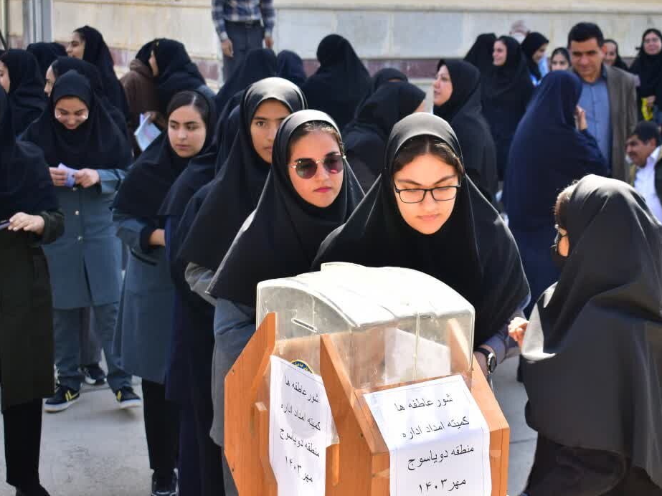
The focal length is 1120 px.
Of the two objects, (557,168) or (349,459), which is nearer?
(349,459)

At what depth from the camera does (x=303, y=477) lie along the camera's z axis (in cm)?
212

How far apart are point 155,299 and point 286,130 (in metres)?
1.69

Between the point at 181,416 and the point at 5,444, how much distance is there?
0.87 meters

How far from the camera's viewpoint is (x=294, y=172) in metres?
3.08

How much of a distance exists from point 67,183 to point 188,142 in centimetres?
112

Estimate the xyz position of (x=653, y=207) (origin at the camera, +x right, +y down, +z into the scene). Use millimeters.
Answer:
(2244, -282, 7713)

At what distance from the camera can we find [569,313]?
257cm

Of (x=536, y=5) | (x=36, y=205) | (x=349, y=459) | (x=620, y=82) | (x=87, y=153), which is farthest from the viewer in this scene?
(x=536, y=5)

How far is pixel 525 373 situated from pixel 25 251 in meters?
2.47

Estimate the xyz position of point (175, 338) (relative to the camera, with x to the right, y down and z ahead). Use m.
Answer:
(-0.55, 0.32, 4.02)

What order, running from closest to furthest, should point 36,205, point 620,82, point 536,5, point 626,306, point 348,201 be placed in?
point 626,306 < point 348,201 < point 36,205 < point 620,82 < point 536,5

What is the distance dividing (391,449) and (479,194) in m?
1.21

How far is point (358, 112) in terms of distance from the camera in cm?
620

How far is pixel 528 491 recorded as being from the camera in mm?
2582

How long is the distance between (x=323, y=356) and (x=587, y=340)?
2.50 ft

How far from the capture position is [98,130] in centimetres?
584

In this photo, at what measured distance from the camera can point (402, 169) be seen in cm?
276

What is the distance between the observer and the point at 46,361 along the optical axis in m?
4.48

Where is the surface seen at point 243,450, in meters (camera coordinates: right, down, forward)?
(-0.18, 0.42, 2.31)

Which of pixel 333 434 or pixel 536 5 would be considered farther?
pixel 536 5

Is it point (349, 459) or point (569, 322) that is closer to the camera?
point (349, 459)

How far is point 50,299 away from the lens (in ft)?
14.8
